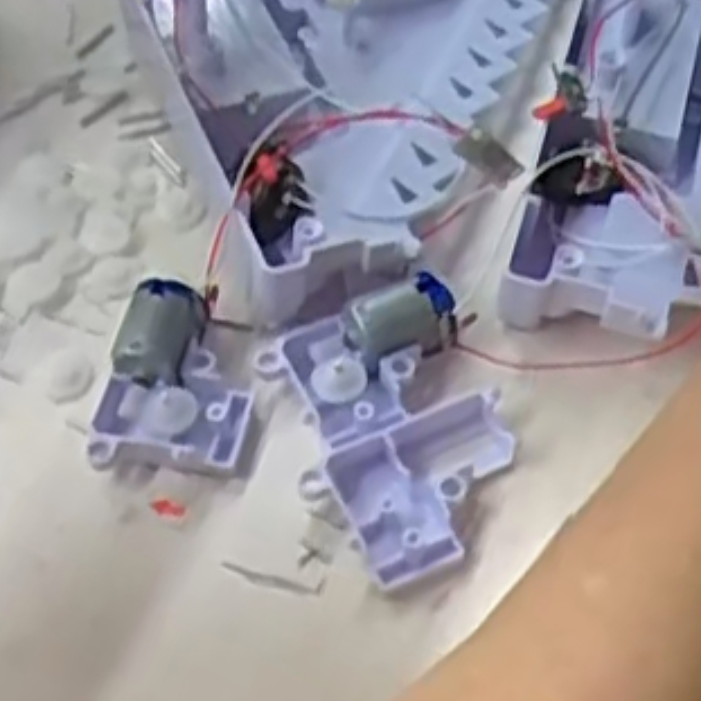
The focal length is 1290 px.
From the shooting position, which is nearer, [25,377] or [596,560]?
[596,560]

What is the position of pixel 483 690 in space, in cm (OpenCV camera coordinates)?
(2.3, 5.8, 22.0)

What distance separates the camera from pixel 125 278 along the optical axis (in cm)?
35.5

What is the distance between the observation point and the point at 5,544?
0.320 metres

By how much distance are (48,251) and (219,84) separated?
6.7 cm

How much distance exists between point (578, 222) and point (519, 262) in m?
0.019

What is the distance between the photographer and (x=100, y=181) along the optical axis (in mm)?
370

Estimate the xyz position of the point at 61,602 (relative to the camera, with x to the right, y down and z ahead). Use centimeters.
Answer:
(-6.7, 5.9, 30.9)

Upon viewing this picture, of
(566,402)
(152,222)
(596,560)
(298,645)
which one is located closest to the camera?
(596,560)

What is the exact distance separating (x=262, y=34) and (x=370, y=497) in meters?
0.147

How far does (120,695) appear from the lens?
0.291 m

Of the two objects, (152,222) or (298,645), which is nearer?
(298,645)

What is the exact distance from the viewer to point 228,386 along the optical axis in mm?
326

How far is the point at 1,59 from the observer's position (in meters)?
0.406

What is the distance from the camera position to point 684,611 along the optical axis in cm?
22.1

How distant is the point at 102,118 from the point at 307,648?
0.177m

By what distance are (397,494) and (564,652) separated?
102 millimetres

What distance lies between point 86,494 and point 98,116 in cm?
12.7

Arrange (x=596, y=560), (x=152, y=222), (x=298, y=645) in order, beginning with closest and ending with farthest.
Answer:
(x=596, y=560) → (x=298, y=645) → (x=152, y=222)

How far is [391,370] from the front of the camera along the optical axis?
324mm

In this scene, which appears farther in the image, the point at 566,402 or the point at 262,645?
the point at 566,402

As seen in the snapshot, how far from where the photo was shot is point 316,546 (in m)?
0.310

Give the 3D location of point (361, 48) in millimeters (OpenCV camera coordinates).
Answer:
(3, -88, 379)
